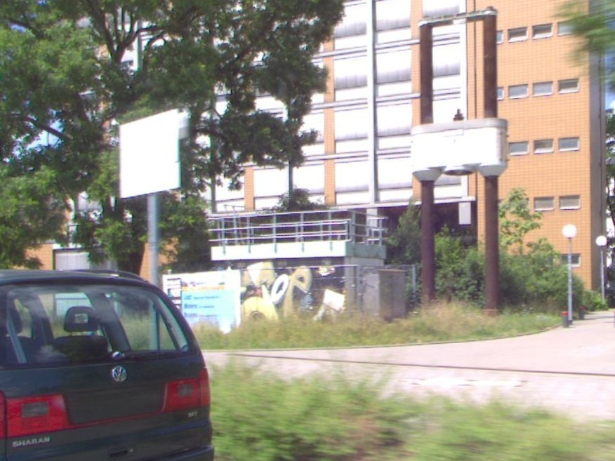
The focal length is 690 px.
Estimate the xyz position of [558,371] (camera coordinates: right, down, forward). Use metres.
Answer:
(4.18, 2.25, 10.92)

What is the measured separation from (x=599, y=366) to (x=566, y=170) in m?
34.3

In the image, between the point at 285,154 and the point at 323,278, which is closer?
the point at 323,278

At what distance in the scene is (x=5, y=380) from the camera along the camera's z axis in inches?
140

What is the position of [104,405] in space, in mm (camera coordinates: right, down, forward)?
(-1038, 877, 3702)

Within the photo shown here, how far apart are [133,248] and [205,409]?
2140cm

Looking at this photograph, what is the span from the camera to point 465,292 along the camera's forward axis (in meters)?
27.8

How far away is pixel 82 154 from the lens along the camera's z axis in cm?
2571

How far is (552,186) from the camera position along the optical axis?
1705 inches

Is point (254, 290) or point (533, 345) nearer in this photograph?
point (533, 345)

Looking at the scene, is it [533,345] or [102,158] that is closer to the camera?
[533,345]

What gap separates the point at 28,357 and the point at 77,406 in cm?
33

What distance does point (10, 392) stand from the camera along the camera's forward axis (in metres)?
3.50

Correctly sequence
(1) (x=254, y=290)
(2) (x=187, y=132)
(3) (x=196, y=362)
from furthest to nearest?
(1) (x=254, y=290) > (2) (x=187, y=132) > (3) (x=196, y=362)

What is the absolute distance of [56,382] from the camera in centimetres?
358

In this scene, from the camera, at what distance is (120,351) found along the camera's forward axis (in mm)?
4813

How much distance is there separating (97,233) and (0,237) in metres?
3.23

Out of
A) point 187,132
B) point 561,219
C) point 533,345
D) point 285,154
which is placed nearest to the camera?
point 187,132

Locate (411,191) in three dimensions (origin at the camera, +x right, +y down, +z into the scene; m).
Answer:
(7.33, -2.62, 48.31)

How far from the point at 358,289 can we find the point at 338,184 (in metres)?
31.4

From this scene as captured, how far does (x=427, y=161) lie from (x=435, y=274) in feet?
12.8

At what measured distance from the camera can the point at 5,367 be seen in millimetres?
3604

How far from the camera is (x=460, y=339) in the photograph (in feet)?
56.4
